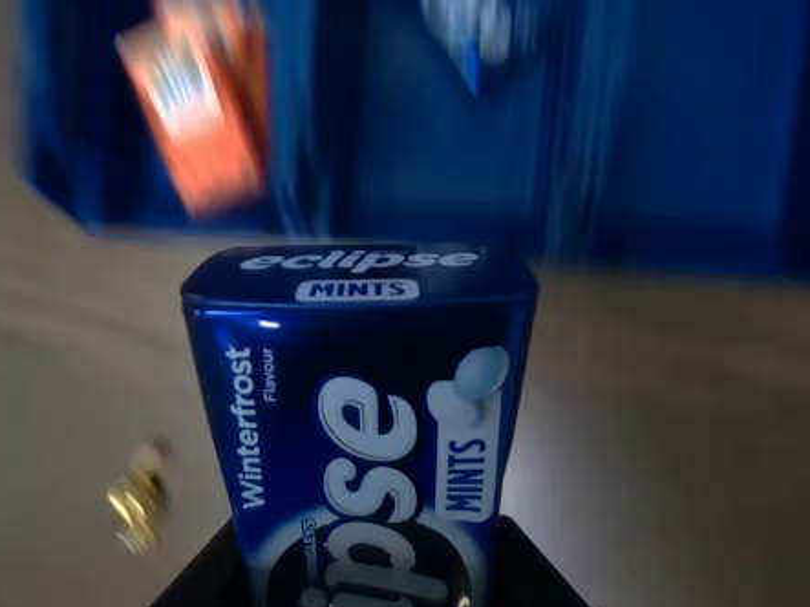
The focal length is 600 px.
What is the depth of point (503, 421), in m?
0.063
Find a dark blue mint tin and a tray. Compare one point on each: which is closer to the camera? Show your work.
Dark blue mint tin: pixel (361, 439), depth ~ 6.3 cm
Tray: pixel (717, 203), depth ~ 25.0 cm
Compare the depths: 6.3 < 25.0
Answer: dark blue mint tin
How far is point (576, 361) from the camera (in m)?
0.268
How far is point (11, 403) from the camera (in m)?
0.307
